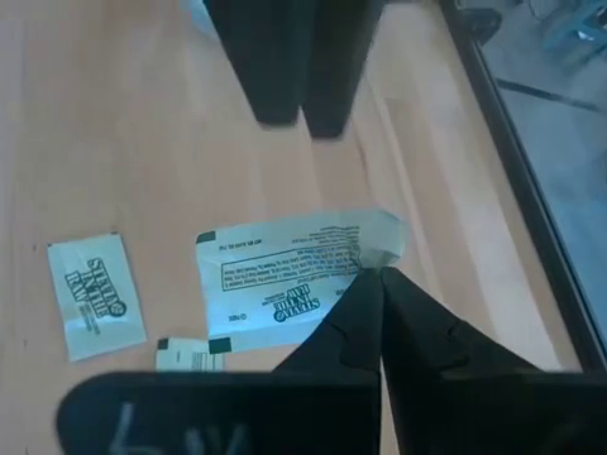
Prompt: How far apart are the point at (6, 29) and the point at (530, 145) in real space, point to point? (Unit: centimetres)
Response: approx. 231.3 cm

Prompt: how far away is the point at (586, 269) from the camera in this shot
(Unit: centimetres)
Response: approx. 187.7 cm

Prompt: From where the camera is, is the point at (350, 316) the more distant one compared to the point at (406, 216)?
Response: no

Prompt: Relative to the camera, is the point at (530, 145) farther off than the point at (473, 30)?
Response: yes

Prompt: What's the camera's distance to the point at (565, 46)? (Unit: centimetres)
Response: approx. 282.1 cm

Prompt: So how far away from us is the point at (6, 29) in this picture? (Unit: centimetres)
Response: approx. 25.5 cm

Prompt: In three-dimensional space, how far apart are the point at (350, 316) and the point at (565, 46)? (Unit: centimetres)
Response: approx. 358.2 cm

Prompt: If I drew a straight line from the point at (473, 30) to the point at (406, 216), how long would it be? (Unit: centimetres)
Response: approx. 31.3 cm

